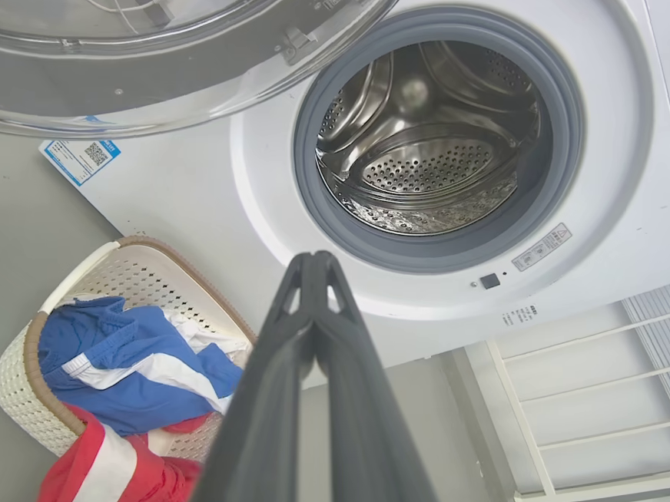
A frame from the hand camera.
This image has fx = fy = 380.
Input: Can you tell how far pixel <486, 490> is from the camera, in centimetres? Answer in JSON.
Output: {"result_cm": 156.6}
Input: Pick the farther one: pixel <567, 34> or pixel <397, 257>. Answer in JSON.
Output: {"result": "pixel <397, 257>"}
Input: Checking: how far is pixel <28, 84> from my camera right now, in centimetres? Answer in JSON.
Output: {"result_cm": 22.9}
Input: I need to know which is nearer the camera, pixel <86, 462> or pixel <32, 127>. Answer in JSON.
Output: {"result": "pixel <32, 127>"}
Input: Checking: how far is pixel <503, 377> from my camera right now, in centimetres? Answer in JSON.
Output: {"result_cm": 172.0}
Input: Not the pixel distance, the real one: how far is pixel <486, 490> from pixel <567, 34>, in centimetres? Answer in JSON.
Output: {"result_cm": 174.9}
